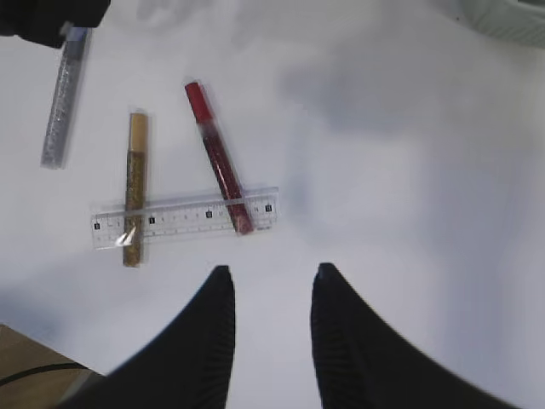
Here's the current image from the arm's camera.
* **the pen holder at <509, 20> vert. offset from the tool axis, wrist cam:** up: 60 millimetres
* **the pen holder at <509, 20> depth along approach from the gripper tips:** 164 millimetres
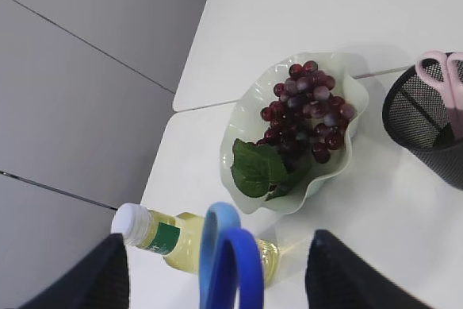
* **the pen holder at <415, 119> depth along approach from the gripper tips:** 236 millimetres
